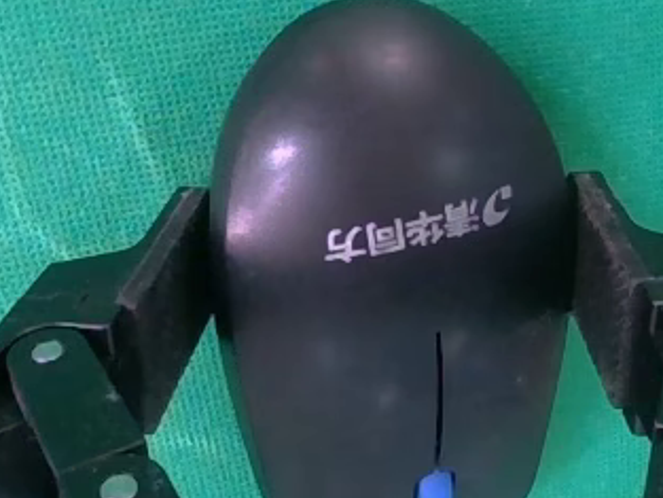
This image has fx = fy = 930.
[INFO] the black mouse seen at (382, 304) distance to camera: 5.3 inches
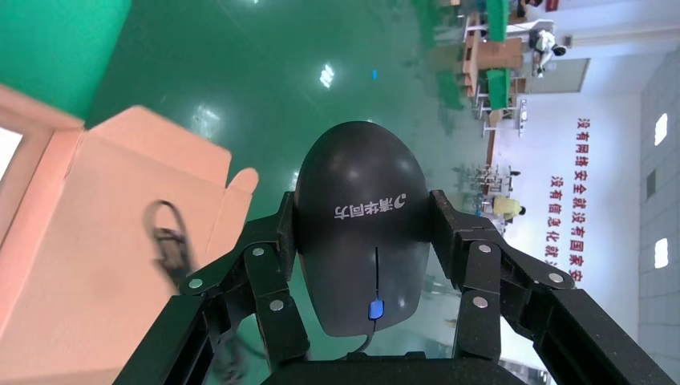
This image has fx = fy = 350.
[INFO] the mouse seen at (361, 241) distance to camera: 5.3 inches
